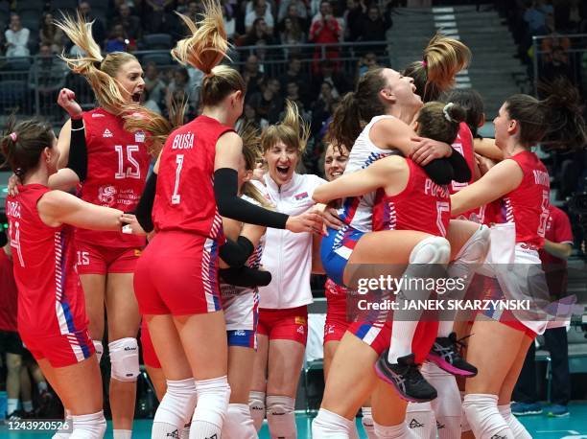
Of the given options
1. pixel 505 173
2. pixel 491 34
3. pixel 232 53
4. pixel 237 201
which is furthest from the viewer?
pixel 491 34

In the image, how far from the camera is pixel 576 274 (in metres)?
11.6

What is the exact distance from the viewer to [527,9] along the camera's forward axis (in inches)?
624

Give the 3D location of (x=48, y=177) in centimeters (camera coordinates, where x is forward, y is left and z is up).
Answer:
(575, 136, 23)

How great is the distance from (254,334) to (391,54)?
10.4 meters

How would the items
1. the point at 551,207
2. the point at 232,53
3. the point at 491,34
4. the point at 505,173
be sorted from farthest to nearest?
the point at 491,34 > the point at 232,53 > the point at 551,207 > the point at 505,173

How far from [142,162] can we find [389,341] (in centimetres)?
237

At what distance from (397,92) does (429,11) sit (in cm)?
1166

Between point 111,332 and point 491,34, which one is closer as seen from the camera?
point 111,332

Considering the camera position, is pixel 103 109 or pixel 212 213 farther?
pixel 103 109

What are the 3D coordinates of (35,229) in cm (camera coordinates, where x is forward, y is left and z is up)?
(545, 136, -5)

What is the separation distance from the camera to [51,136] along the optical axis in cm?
562

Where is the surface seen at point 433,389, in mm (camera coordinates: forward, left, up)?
(4883, -658, -803)

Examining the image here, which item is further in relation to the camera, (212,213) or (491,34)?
(491,34)

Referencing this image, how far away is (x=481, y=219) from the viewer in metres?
6.33

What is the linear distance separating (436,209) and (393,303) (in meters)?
0.53

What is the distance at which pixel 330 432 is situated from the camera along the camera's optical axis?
5.01 meters

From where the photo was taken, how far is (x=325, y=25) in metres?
15.1

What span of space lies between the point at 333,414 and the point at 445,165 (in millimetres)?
1336

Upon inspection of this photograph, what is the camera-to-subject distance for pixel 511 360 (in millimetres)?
5715

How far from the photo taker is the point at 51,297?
5.44 m

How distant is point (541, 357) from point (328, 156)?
4544mm

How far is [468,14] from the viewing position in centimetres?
1656
